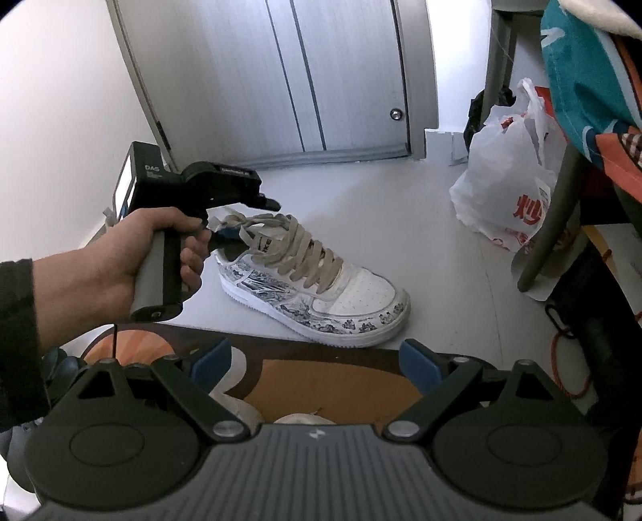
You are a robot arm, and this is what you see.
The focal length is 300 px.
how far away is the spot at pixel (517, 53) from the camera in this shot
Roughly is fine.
about 0.39 metres
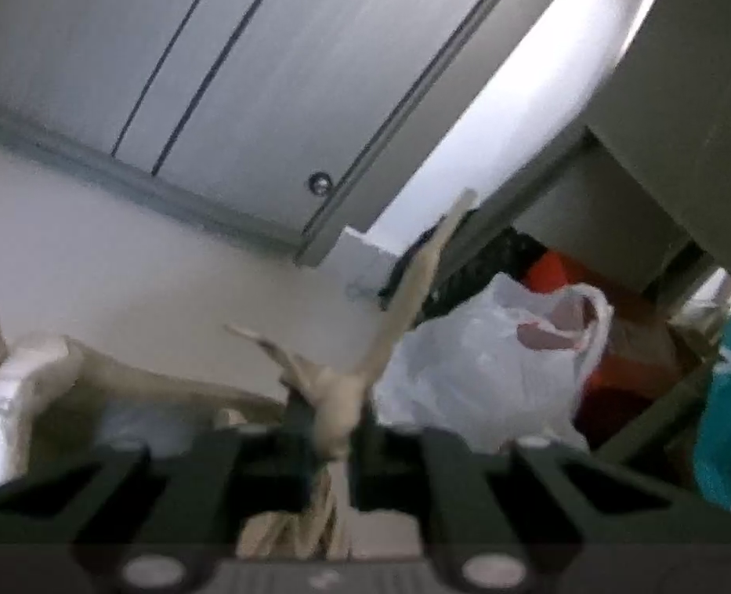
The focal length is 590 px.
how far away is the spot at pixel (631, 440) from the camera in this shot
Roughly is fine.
about 0.47 metres
